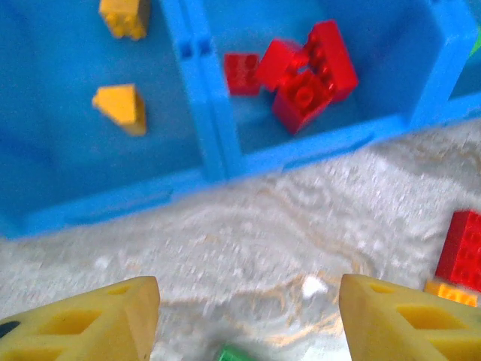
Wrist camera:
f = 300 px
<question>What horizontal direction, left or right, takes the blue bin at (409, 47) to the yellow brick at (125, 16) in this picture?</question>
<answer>left</answer>
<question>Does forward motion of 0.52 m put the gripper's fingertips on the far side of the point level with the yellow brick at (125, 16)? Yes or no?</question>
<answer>yes</answer>
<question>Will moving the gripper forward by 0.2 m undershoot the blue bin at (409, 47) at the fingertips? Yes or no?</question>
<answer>no</answer>
